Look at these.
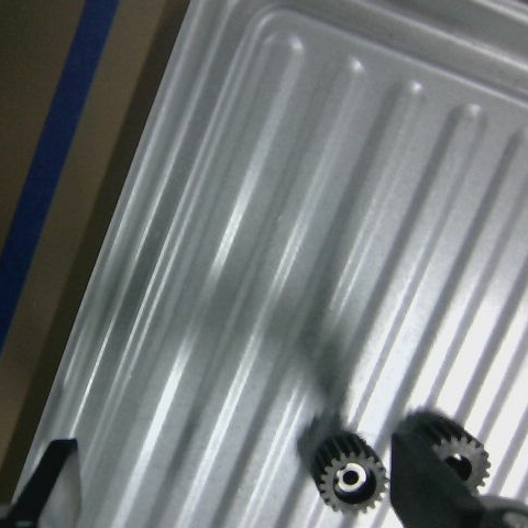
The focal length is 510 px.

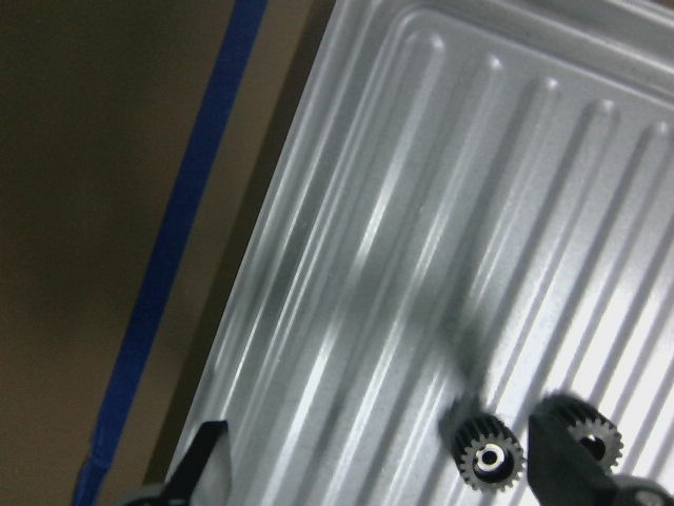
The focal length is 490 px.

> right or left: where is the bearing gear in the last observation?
Right.
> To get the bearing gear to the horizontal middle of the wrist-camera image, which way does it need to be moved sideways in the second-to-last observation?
Left.
